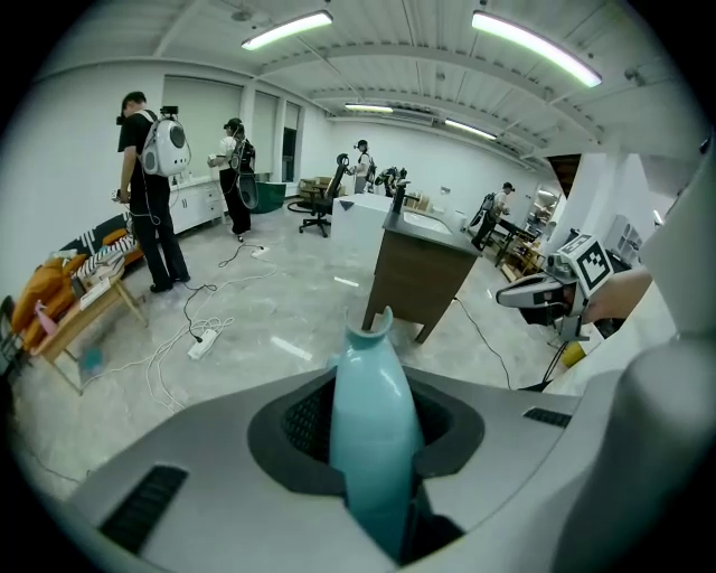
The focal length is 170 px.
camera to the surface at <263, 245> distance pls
Estimated at 190.1 cm.
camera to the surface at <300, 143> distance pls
Estimated at 359.5 cm.
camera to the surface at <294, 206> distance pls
Estimated at 349.2 cm.
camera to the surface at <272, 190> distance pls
Estimated at 293.2 cm.
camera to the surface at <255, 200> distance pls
Estimated at 188.4 cm.
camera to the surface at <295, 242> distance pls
Estimated at 208.6 cm.
